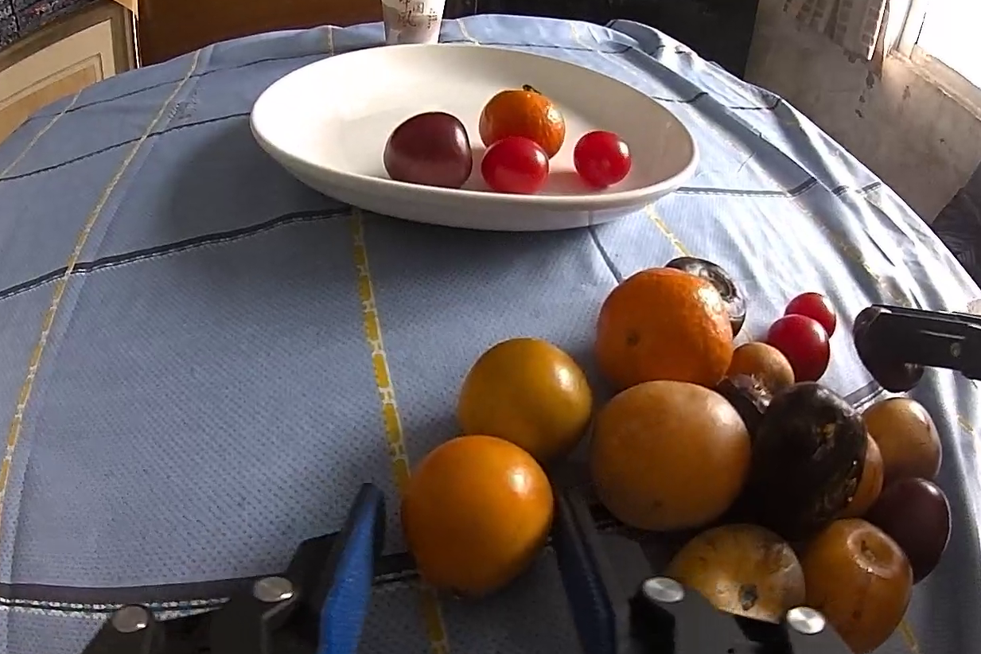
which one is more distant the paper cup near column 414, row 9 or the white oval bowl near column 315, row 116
The paper cup.
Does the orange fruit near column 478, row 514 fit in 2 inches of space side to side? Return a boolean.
True
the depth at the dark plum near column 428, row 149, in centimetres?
19.5 centimetres.
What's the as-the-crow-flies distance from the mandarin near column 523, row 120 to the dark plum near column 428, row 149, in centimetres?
5.7 centimetres.
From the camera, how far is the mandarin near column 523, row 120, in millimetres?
217 millimetres.
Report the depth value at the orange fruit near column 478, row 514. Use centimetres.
10.3 centimetres.
